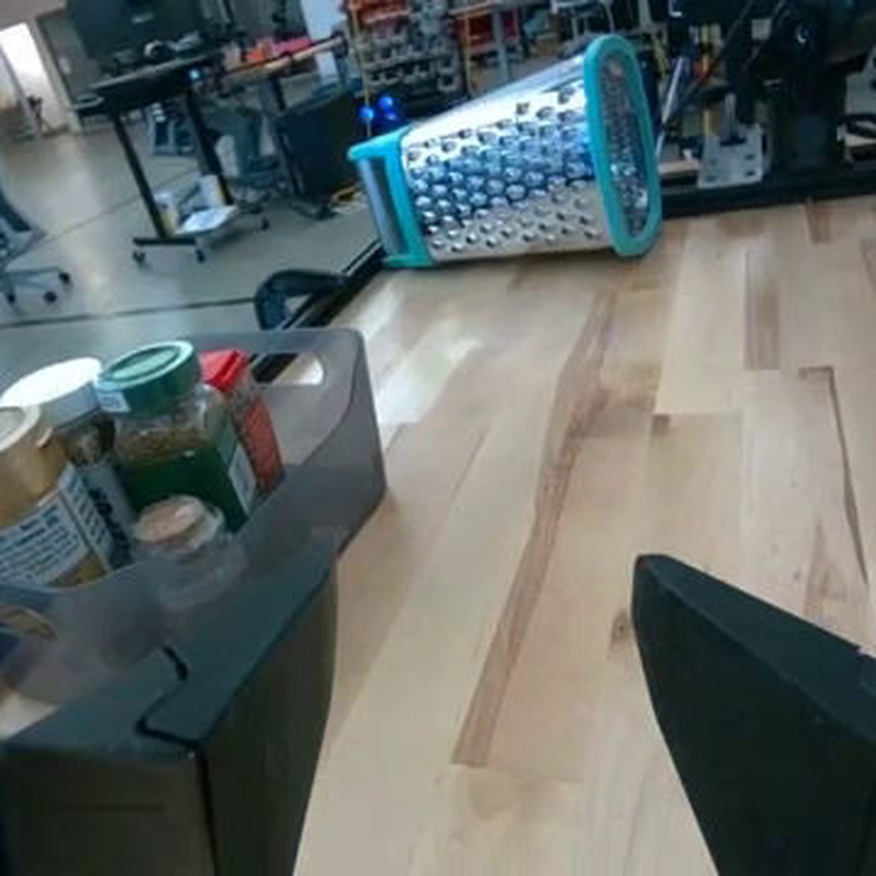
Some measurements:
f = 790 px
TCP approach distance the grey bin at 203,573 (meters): 0.16
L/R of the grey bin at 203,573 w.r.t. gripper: left
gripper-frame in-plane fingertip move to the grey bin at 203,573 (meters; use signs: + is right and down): -0.09, 0.09
